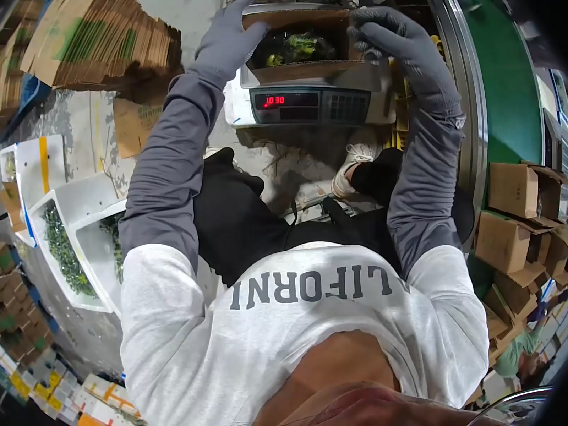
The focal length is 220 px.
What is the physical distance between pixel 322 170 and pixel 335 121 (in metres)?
0.20

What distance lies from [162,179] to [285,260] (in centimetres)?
17.2

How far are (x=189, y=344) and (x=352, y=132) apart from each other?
0.66 meters

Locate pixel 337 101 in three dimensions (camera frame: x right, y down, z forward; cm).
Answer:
(13.3, -26.7, 46.7)

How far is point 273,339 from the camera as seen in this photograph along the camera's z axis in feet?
0.56

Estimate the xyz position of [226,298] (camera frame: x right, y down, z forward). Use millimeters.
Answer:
(-59, 90, 213)

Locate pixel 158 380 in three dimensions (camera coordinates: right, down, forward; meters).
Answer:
(-0.097, 0.136, 0.115)

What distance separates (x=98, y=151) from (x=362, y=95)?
0.97 meters

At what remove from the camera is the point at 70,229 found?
42.8 centimetres

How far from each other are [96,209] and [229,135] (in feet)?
1.78

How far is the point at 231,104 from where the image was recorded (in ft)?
1.74

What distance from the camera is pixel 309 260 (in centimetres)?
25.3

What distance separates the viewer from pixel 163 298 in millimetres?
173

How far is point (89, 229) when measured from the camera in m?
0.49

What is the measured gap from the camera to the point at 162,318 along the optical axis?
160 mm

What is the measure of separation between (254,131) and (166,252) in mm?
528

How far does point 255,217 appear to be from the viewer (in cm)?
36.2

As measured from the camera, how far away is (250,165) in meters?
0.68
